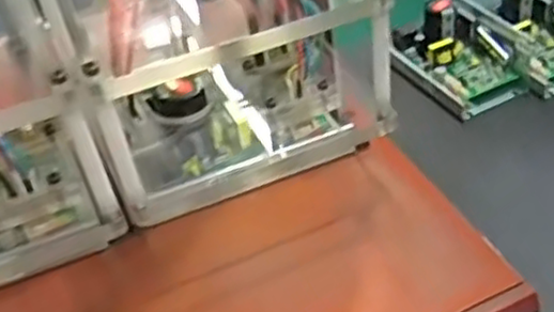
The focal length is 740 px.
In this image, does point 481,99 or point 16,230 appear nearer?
point 16,230

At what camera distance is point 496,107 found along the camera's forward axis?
61.1 cm

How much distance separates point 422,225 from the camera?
1.314ft

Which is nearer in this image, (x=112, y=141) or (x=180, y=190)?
(x=112, y=141)

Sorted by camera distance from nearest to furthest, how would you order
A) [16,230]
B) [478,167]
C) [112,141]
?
1. [112,141]
2. [16,230]
3. [478,167]

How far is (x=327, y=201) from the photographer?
42.0cm

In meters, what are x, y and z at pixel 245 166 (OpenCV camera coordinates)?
(-0.018, 0.006, 0.430)

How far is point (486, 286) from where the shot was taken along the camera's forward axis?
1.188 ft

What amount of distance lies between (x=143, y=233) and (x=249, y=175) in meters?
0.07

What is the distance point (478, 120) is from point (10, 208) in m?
0.37

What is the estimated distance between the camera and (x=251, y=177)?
431 millimetres

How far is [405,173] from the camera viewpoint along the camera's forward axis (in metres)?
0.44

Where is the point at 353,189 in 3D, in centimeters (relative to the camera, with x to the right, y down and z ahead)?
(4.4, 1.9, 42.7)

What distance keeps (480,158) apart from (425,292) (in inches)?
10.05

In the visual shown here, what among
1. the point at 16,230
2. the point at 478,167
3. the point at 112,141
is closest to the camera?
the point at 112,141

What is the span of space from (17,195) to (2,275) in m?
0.04

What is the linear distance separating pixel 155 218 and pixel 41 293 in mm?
68

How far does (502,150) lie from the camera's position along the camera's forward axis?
59.4cm

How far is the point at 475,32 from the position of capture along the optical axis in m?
0.65

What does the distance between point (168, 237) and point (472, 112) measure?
0.30m

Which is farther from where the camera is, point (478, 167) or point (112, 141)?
point (478, 167)

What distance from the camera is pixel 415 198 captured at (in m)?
0.42

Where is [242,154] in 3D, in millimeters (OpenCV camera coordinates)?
(-20, -1, 436)
